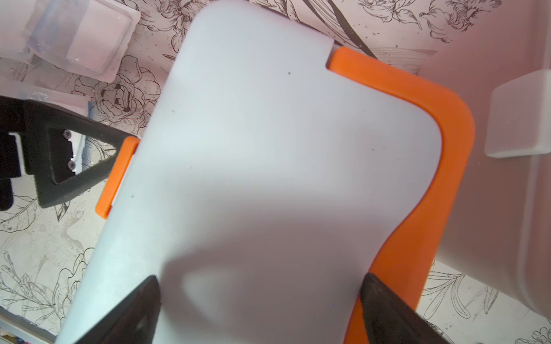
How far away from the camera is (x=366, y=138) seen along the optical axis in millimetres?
100

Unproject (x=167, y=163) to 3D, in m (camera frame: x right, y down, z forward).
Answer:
(-0.050, -0.004, 0.094)

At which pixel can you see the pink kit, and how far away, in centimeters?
[504, 177], 15.2 centimeters

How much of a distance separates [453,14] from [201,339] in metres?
0.401

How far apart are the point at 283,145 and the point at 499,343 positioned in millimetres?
358

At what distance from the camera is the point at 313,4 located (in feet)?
0.874

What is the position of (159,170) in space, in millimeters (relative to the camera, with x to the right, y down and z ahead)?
(-53, -1, 94)

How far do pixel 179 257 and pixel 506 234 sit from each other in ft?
0.627

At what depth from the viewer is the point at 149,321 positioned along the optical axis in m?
0.085

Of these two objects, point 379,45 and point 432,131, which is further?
point 379,45

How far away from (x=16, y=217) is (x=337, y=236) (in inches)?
14.10

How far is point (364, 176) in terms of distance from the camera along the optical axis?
9.9 cm

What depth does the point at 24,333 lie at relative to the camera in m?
0.227

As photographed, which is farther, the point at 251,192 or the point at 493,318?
the point at 493,318

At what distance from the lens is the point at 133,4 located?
0.813 ft

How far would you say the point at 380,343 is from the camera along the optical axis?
8.7 cm

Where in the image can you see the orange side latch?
(118,177)

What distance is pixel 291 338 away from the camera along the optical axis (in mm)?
96
